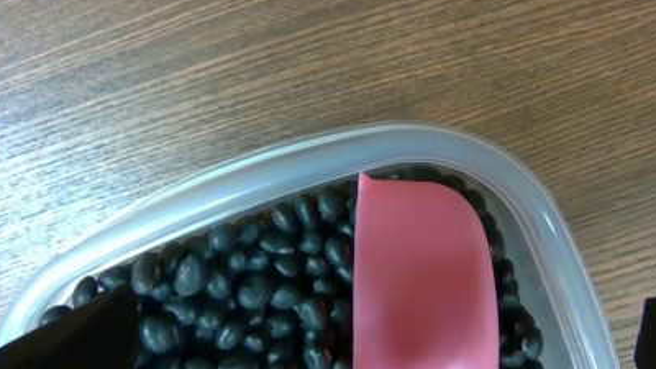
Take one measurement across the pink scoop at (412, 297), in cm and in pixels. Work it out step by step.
Actual span: about 3.6 cm
Opposite edges: (355, 297), (496, 297)
Span in the image = 496 - 355 = 141 px
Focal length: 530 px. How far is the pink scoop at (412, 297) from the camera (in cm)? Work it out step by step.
Depth = focal length * actual span / span in the image = 530 * 3.6 / 141 = 13.5 cm
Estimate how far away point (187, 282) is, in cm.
14.7
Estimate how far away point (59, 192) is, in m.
0.217
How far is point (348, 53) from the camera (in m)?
0.209
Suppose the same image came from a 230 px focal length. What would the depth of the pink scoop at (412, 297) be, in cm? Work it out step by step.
Depth = focal length * actual span / span in the image = 230 * 3.6 / 141 = 5.9 cm
